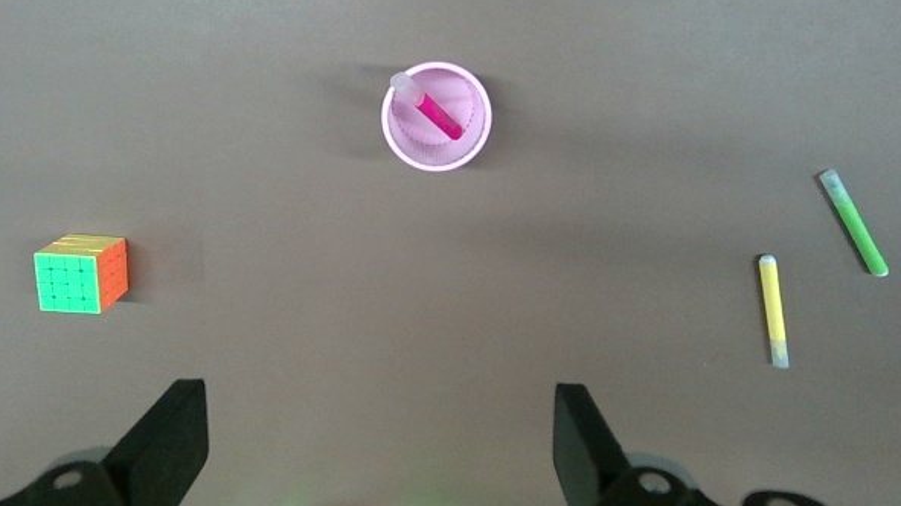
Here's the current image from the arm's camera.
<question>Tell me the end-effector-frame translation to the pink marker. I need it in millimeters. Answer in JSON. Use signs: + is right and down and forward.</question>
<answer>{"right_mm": 5, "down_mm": -116, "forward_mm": 324}</answer>
